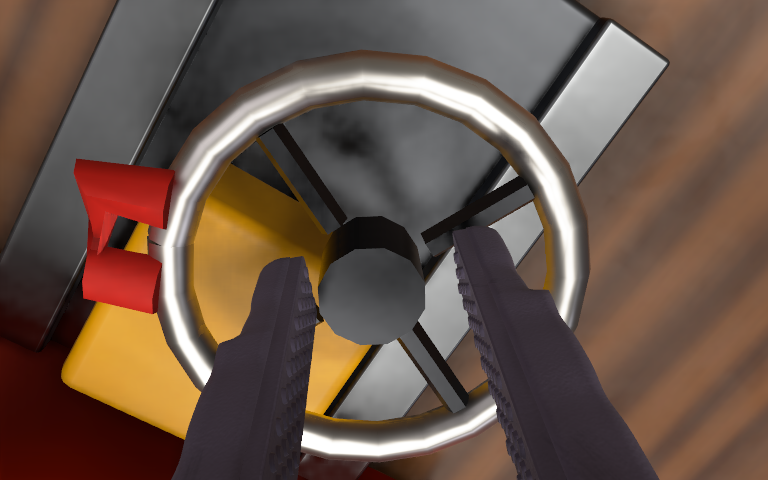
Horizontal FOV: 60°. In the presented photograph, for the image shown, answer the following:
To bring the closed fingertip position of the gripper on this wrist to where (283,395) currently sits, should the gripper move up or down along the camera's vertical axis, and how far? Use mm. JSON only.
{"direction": "down", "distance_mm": 19}

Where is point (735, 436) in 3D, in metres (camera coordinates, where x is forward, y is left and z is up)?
(0.350, -0.185, -0.104)

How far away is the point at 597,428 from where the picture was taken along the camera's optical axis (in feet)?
0.30

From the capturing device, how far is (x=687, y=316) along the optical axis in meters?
0.32

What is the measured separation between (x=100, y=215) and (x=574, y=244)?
11.9 centimetres

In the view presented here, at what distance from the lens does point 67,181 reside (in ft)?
0.82

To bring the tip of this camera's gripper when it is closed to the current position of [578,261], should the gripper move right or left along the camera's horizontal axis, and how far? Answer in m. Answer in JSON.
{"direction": "right", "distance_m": 0.051}

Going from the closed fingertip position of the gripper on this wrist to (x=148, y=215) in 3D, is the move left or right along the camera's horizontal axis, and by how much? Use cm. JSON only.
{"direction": "left", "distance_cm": 5.7}

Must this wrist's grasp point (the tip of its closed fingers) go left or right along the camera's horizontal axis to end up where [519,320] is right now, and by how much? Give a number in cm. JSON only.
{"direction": "right", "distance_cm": 2.4}

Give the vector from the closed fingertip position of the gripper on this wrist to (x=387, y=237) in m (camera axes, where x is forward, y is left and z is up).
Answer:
(0.005, -0.001, 0.009)

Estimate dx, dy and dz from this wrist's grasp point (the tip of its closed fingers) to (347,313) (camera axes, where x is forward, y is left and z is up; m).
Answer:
(0.002, 0.009, -0.011)

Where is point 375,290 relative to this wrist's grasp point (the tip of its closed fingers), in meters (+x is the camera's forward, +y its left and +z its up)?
(0.000, 0.002, -0.005)

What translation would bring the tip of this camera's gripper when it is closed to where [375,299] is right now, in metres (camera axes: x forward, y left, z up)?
(0.001, 0.002, -0.007)

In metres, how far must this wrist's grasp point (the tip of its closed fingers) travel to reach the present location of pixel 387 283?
0.003

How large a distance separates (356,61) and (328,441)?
4.24 inches

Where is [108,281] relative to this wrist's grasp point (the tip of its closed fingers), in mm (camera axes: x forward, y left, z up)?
(-1, 69, -2)

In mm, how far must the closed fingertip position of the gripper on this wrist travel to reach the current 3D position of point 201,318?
54

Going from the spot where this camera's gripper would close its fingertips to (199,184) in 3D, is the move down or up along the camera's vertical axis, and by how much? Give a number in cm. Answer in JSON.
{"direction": "up", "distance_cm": 2.2}

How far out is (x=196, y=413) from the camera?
0.11 m

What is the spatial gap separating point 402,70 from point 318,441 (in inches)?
4.24
